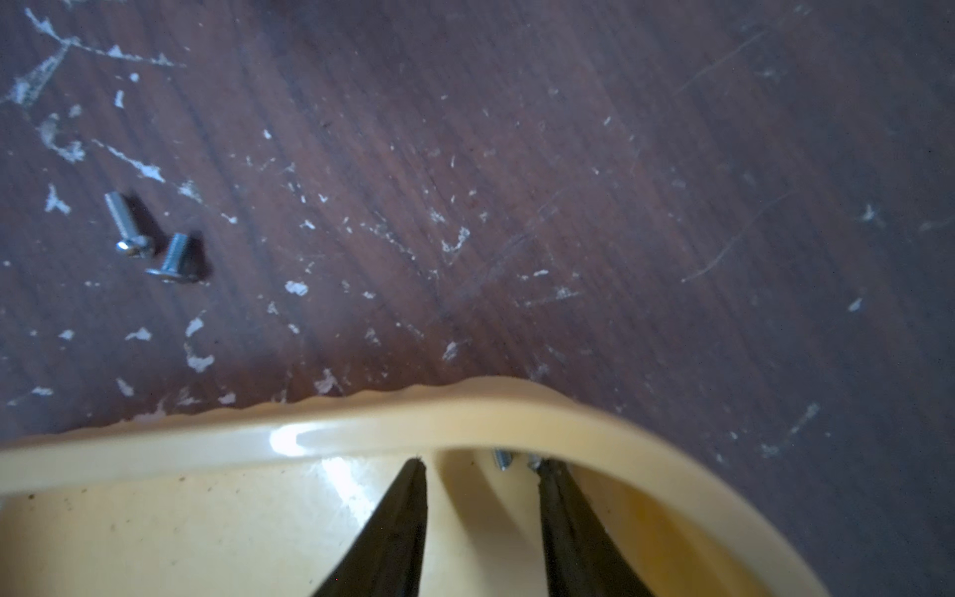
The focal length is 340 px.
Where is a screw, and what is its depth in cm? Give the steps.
Pixel: (134, 245)
Opposite edges: (124, 198), (137, 256)
Size in the image = sqrt((137 - 124)**2 + (256 - 198)**2) = 59 px
True size ~ 1.9 cm
Distance from the camera = focal length * true size / size in the image = 340 * 1.9 / 59 = 10.9 cm
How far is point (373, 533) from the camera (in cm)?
6.9
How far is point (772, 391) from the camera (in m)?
0.100
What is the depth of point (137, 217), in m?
0.117
